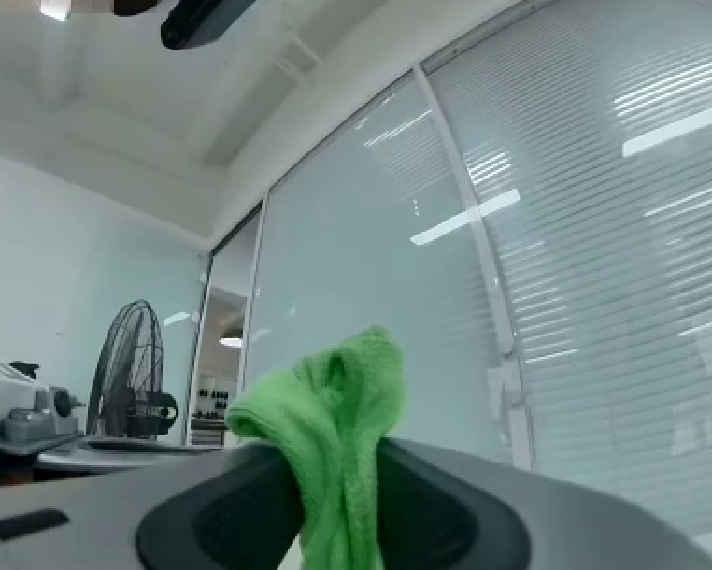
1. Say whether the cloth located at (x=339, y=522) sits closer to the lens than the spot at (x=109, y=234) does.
yes
